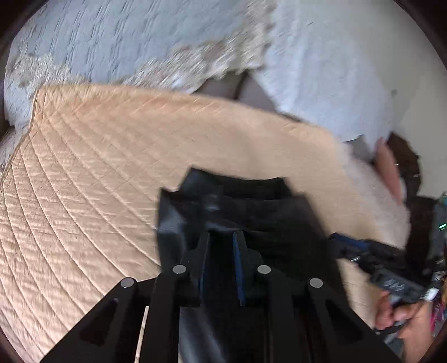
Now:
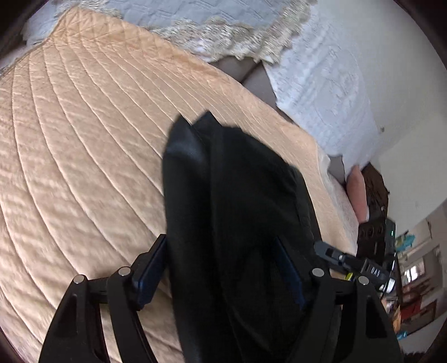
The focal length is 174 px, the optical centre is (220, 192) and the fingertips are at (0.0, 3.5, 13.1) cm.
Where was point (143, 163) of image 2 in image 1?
[142, 244]
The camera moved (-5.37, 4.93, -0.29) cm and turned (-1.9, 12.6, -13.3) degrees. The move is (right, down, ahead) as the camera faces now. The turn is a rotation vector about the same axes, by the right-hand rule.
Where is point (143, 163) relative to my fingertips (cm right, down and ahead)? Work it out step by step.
Match in image 1: (142, 244)
Lens distortion: too large to triangulate
Estimated depth ≈ 13.9 cm
Right of the camera ≈ -6.7 cm
Down from the camera ≈ -2.5 cm
Offset = (right, down, depth) - fingertips = (-6.7, -2.5, 13.9) - (0.0, 3.5, 13.1) = (-6.7, -6.0, 0.8) cm
Would the fingertips close on that exact spot? no
